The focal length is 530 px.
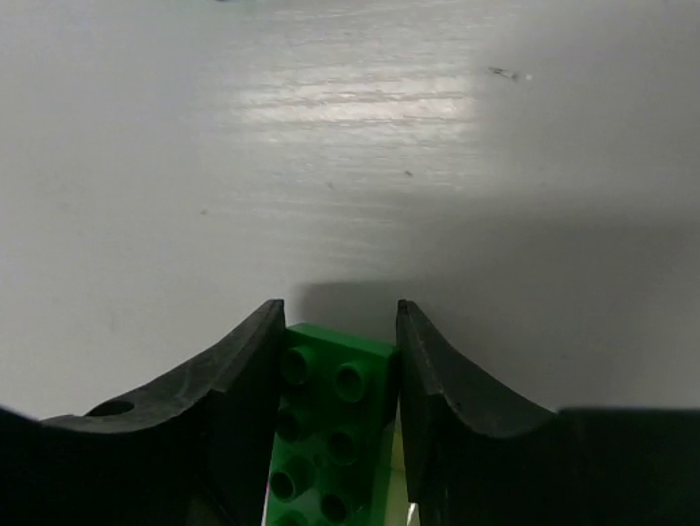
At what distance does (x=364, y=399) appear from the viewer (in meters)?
0.13

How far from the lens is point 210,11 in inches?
5.59

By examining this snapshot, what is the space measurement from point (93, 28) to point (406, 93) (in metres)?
0.10

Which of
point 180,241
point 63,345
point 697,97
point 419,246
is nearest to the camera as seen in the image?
point 697,97

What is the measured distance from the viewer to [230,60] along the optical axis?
0.472 ft

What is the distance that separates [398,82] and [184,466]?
0.336 feet

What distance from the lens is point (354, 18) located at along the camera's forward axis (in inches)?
5.17

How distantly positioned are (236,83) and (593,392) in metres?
0.13

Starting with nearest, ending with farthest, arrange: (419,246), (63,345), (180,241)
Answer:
(419,246)
(180,241)
(63,345)

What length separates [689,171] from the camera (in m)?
0.12

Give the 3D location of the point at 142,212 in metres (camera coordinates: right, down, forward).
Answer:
(-0.065, -0.016, 0.166)

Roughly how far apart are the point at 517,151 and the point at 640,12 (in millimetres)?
40

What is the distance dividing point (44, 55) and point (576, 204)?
0.531 ft

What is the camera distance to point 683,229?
12.2 cm

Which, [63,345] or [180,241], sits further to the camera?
[63,345]

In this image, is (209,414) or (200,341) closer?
(209,414)

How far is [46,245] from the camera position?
0.593 feet

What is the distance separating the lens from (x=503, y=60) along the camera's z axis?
12.4 centimetres

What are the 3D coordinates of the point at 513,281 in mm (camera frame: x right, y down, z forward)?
(43, 5, 137)

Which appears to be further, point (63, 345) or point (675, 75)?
point (63, 345)

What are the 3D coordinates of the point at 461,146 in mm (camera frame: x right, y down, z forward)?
(28, -30, 132)

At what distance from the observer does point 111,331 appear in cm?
18.2

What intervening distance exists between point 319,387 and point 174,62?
100mm
